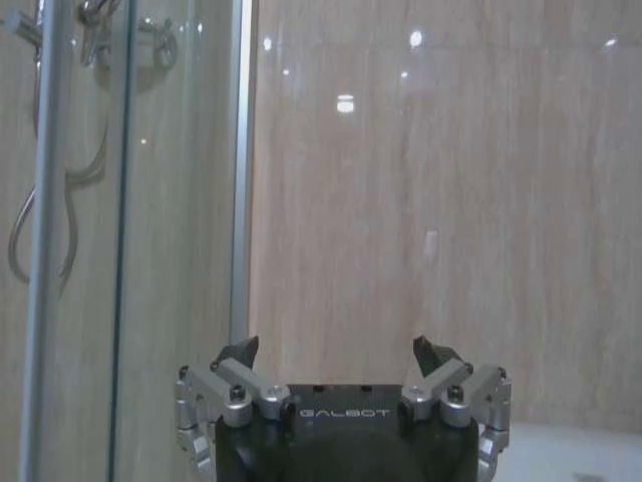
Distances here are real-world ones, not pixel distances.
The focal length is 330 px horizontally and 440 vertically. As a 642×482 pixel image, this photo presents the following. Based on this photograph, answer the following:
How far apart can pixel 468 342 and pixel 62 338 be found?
682 millimetres

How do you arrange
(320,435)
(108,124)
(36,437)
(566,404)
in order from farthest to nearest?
(566,404) → (108,124) → (36,437) → (320,435)

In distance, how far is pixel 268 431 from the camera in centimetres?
11.9

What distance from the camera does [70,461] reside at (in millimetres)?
322

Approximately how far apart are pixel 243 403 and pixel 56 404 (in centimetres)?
29.9

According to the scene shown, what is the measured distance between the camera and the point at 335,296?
2.336 feet

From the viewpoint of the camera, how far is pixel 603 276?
0.68 metres

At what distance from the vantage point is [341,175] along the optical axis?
729 mm

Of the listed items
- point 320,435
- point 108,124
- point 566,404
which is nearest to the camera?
point 320,435

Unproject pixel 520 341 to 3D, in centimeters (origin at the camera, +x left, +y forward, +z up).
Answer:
(-41.5, 68.4, -14.4)

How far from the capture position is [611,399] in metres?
0.66

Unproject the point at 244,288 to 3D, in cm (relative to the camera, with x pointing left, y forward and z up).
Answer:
(17.3, 70.9, -6.2)

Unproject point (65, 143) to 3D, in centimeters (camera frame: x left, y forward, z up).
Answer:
(25.0, 31.4, 7.9)

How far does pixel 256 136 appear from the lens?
0.74 meters

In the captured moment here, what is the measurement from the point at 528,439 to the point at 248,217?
0.61 metres

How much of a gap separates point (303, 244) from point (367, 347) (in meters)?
0.22

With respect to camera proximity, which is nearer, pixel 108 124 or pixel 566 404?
pixel 108 124

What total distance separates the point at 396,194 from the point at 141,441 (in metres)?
0.57

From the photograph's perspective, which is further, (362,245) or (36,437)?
(362,245)

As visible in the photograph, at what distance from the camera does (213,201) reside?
24.60 inches

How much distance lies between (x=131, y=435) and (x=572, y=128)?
2.978 ft

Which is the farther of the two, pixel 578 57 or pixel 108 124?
pixel 578 57

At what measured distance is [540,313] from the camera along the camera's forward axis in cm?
68.5
